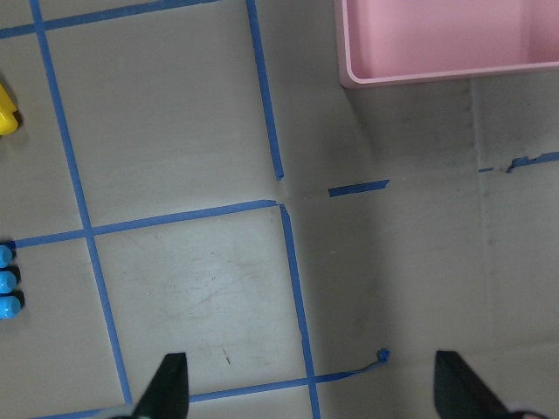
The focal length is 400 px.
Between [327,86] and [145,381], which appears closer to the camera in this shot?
[327,86]

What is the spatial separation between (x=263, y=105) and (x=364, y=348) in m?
0.330

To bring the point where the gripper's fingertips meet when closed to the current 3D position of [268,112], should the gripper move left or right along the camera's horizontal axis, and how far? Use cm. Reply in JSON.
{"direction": "left", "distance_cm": 2.8}

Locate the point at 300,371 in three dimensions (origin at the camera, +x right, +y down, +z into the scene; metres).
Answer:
(0.024, 0.207, 0.524)

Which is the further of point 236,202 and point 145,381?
point 145,381

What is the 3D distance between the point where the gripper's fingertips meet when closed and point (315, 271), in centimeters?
34.5

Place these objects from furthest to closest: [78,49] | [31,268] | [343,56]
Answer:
1. [31,268]
2. [78,49]
3. [343,56]

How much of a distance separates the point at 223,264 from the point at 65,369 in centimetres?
24.9

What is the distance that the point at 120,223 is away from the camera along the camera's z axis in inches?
19.34

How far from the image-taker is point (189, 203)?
489 millimetres

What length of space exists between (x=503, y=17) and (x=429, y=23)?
0.278ft

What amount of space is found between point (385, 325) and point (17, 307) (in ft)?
1.493

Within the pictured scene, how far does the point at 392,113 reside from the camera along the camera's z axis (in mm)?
474

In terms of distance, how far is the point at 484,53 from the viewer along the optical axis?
0.462m

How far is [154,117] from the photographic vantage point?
18.59 inches

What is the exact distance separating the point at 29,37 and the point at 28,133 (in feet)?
0.351

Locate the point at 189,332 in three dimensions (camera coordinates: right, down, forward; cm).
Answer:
(-11.6, 15.4, 51.4)

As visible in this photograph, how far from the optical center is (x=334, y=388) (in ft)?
1.731

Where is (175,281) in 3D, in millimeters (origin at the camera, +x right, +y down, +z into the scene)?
(-132, 87, 503)

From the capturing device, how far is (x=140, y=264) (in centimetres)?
50.0

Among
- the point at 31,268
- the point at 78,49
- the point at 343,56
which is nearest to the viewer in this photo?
the point at 343,56

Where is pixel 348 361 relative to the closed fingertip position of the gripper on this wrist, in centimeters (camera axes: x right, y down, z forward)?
(7.4, 13.7, 36.2)

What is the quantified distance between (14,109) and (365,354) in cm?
51.6

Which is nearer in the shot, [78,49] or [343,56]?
[343,56]

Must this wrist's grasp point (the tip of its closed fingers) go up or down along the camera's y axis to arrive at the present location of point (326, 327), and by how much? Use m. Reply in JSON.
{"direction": "down", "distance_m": 0.091}

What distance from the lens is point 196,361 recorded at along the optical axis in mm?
520

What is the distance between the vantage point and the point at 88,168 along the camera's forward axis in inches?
18.92
